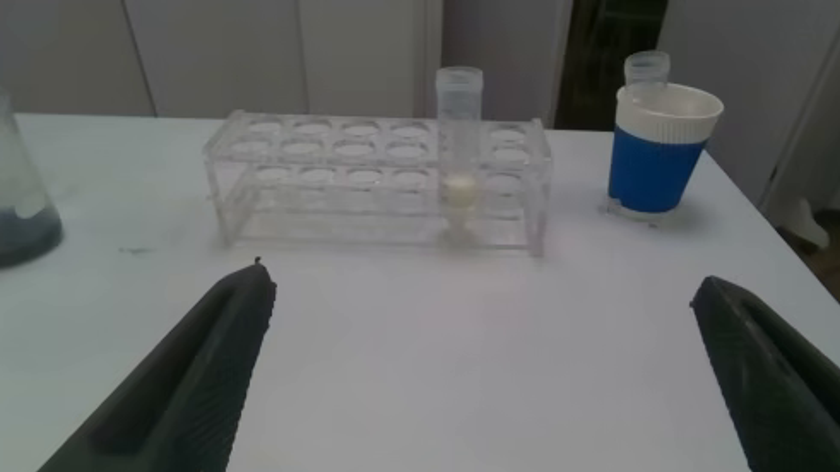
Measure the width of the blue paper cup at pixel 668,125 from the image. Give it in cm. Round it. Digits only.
6
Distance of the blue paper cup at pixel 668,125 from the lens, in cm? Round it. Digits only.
40
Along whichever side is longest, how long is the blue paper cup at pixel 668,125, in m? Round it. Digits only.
0.10
